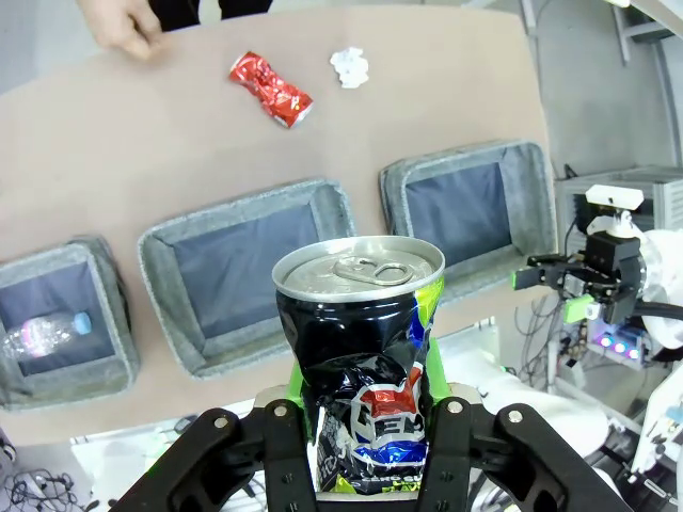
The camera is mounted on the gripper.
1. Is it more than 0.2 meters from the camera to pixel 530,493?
no
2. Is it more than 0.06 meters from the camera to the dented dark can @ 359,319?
yes
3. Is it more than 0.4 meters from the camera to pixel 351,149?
yes
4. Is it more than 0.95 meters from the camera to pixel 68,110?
no
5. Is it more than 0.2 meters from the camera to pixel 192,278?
yes
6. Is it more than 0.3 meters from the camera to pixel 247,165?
yes
